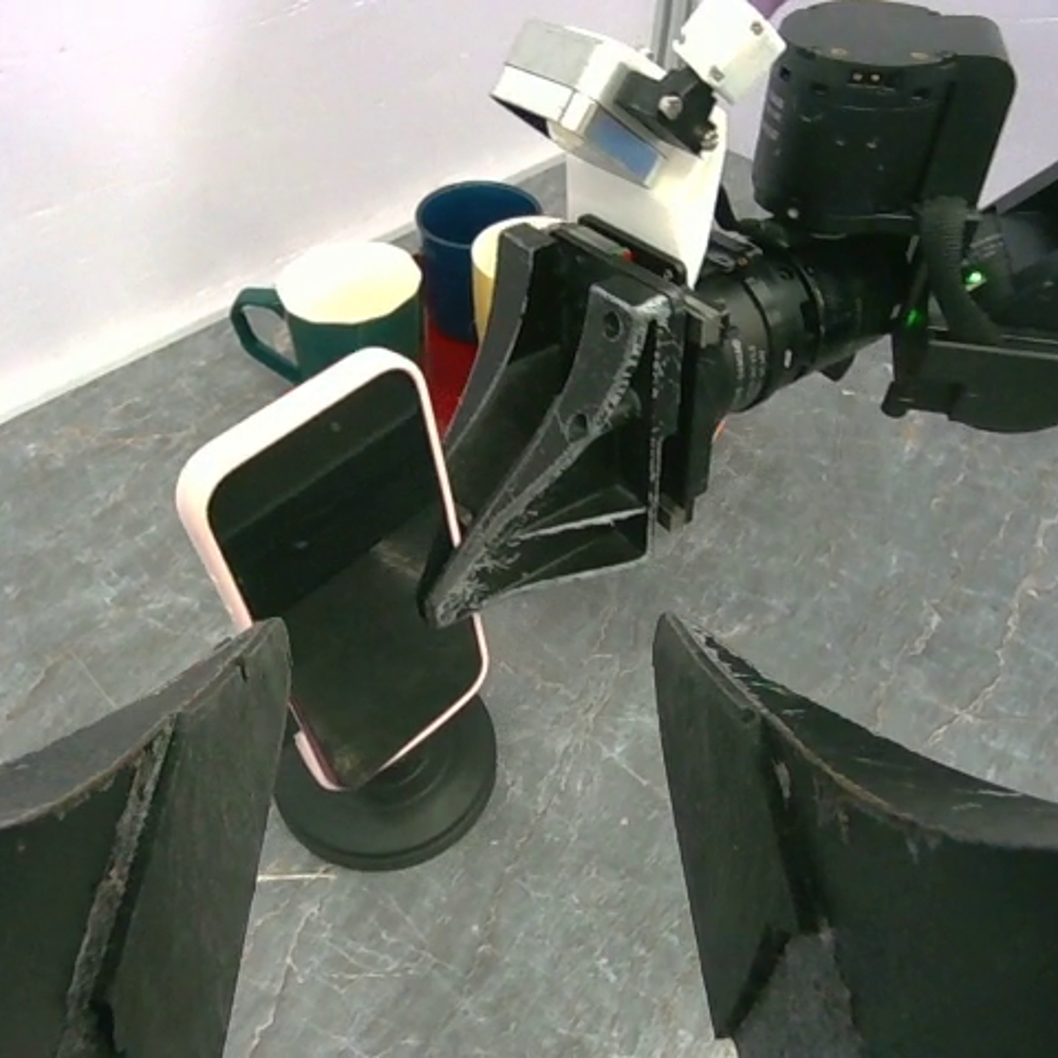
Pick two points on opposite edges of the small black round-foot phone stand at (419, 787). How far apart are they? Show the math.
Physical size ≈ 10.3 cm
Edges: (282, 819), (495, 770)
Size in pixels = √((495 - 282)² + (819 - 770)²) = 219 px
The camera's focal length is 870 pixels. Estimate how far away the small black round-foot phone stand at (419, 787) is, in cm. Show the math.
Distance from the camera = focal length · physical size / size in pixels = 870 · 10.3 / 219 = 40.9 cm
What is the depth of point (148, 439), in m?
0.59
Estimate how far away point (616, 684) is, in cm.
46.1
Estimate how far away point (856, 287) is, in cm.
30.0
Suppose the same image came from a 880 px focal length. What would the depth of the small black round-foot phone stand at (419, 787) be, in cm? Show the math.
Distance from the camera = focal length · physical size / size in pixels = 880 · 10.3 / 219 = 41.4 cm
